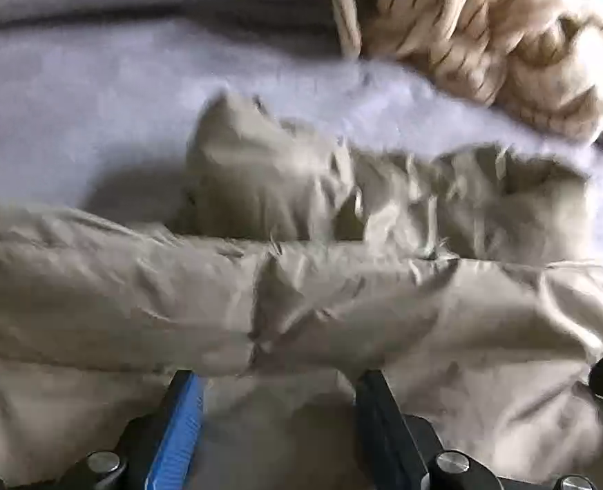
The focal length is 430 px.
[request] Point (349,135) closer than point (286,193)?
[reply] No
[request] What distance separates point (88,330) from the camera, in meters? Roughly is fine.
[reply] 0.12
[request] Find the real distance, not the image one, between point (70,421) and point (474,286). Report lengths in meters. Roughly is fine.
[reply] 0.14
